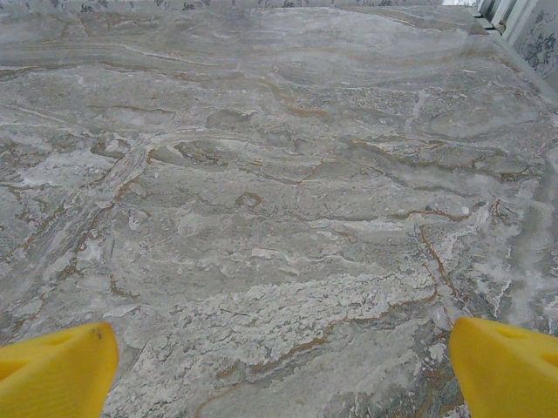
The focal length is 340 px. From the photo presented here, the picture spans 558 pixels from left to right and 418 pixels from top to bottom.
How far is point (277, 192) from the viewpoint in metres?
0.201

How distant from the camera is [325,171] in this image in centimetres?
21.1

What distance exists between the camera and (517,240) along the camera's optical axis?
0.181 metres

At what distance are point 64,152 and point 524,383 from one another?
0.255 metres

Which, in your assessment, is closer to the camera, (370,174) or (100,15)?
(370,174)

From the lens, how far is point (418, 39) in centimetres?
31.8

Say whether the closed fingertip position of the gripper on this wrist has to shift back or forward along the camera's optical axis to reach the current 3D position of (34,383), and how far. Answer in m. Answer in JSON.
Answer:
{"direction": "back", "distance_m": 0.028}

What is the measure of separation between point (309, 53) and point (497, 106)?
0.158m

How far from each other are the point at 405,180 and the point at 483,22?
0.307 metres

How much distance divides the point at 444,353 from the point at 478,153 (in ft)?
0.456

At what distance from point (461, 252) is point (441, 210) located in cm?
2.8

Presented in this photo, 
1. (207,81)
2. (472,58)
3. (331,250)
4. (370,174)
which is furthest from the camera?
(472,58)

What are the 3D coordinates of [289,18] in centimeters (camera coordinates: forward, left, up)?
(34.4, -0.9, 19.4)

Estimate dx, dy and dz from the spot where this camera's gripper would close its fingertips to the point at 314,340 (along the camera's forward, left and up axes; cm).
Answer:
(5.5, -1.4, -2.2)

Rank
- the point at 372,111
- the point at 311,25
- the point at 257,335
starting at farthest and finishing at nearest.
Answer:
the point at 311,25 → the point at 372,111 → the point at 257,335

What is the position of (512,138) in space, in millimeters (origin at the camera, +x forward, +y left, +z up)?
(232, -160, 49)

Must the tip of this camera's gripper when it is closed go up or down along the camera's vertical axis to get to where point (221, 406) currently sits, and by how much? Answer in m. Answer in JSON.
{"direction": "down", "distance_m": 0.042}

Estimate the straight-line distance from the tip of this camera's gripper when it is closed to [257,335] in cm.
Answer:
6.1

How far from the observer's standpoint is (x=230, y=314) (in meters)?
0.156

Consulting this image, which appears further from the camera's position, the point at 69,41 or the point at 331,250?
the point at 69,41

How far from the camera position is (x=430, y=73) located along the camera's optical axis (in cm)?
28.2

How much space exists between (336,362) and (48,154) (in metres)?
0.215

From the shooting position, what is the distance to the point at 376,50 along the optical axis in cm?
30.5

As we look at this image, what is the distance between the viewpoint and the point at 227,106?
0.251m

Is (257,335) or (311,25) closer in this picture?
(257,335)

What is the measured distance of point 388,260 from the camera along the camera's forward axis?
0.173 m

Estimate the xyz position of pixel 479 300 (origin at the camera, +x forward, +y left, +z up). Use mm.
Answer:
(160, -95, -43)
